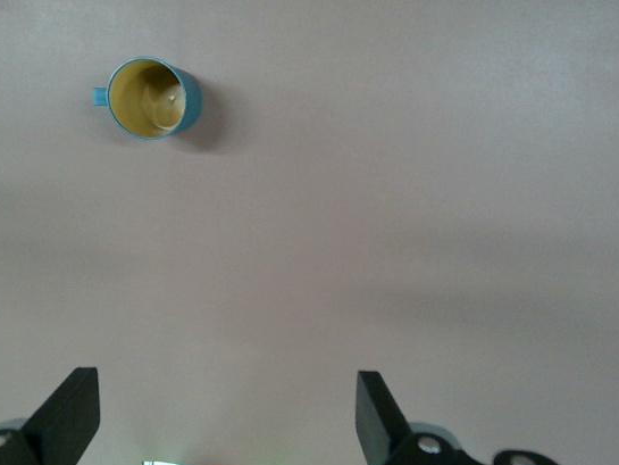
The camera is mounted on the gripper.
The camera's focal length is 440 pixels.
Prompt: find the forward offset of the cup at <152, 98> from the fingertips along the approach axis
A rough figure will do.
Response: The cup at <152, 98>: 39 centimeters.

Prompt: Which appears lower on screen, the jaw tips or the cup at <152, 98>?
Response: The jaw tips are lower in the camera image.

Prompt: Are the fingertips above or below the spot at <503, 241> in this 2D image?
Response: The fingertips appear below the spot at <503, 241> in the 2D image.

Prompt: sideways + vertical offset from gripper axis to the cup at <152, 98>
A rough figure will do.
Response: Go 12 centimeters left and 16 centimeters up.

